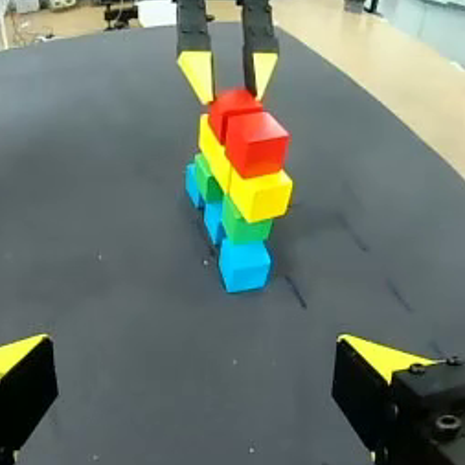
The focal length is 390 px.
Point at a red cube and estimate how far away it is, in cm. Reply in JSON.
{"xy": [256, 136], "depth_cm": 23.3}
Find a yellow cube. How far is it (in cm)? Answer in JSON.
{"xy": [260, 199], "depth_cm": 25.0}
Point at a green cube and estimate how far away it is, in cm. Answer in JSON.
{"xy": [243, 232], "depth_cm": 27.5}
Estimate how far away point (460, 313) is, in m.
0.28
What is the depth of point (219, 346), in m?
0.26
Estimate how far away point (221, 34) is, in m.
0.69
